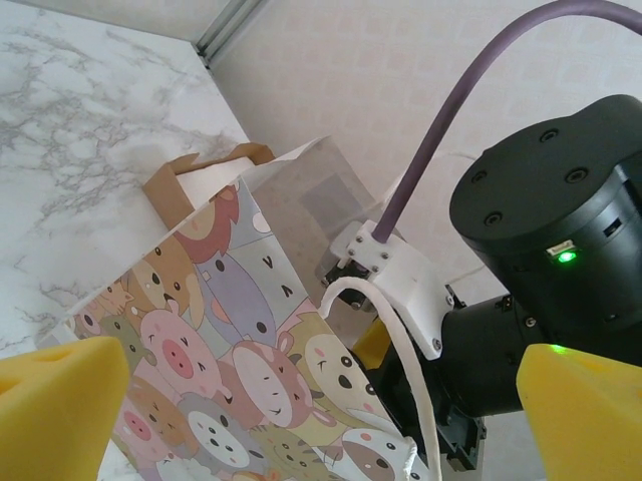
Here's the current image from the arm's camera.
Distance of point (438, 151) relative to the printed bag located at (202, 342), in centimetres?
51 centimetres
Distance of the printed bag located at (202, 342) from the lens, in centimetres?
22 centimetres
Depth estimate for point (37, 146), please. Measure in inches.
15 inches
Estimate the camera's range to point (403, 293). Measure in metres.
0.19 metres
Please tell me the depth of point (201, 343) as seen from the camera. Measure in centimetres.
22 centimetres
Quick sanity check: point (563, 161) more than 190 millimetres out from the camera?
no
